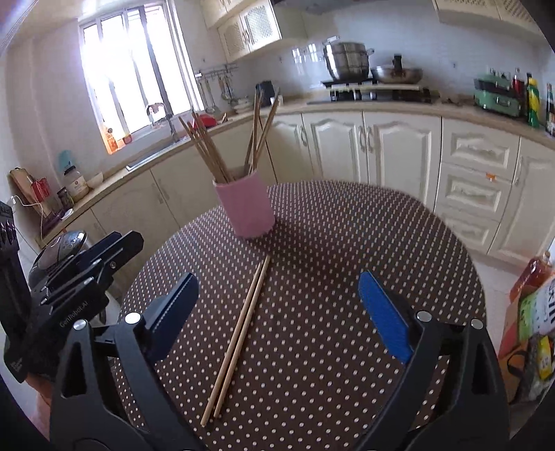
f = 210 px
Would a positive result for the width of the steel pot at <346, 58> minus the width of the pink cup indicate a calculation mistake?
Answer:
no
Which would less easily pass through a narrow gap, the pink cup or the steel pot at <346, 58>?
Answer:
the steel pot
